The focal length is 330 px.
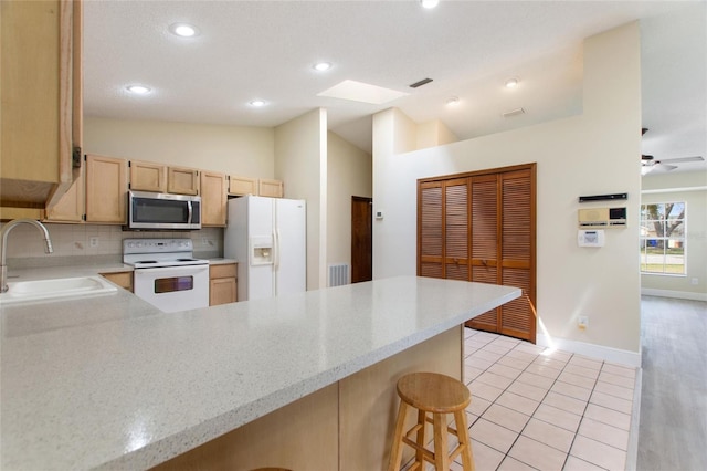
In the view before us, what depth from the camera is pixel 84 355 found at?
854 mm

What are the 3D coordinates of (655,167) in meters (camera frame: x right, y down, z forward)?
(4.73, -1.06, 5.10)

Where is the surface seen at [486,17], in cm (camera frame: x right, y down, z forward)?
(106, -174, 259)

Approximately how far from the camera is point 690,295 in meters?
6.34

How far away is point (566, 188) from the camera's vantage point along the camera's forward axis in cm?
330

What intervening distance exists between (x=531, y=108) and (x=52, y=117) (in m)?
5.29

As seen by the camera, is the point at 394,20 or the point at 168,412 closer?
the point at 168,412

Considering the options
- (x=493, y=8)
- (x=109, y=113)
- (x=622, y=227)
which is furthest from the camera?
(x=109, y=113)

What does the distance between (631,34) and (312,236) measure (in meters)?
3.87

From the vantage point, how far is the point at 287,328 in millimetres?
1109

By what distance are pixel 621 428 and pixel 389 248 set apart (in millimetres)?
3186

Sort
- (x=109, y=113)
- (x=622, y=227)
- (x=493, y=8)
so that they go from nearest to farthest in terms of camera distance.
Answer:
1. (x=493, y=8)
2. (x=622, y=227)
3. (x=109, y=113)

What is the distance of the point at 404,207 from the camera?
15.3ft

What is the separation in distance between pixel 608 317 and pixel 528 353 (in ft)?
2.58

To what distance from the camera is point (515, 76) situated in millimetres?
3832

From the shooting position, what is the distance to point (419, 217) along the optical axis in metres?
4.49

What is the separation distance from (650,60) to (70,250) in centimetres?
619

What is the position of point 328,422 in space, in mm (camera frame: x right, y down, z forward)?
(-90, 678, 1180)

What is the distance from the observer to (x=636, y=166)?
2.89m

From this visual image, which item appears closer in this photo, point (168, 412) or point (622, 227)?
point (168, 412)

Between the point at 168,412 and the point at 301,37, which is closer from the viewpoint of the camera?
the point at 168,412

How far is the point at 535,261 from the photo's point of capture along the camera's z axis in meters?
3.50

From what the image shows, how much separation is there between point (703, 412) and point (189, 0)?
4.43 m
